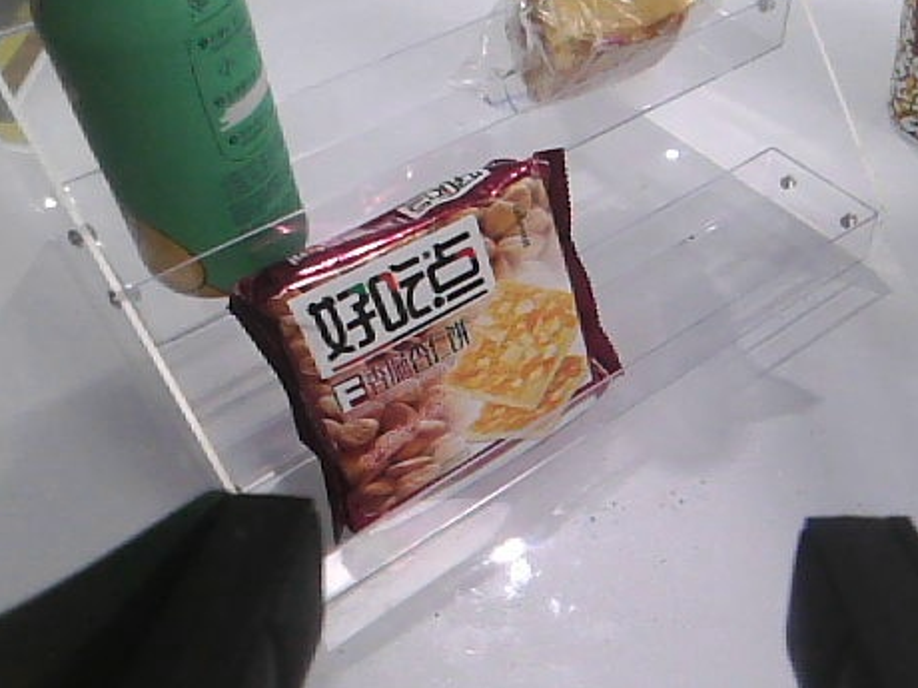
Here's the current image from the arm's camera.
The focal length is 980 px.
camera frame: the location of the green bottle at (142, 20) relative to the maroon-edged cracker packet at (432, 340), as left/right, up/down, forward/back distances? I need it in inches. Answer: 3.0 inches left, then 3.8 inches up, then 3.2 inches back.
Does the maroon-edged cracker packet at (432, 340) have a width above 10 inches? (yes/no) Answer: No.
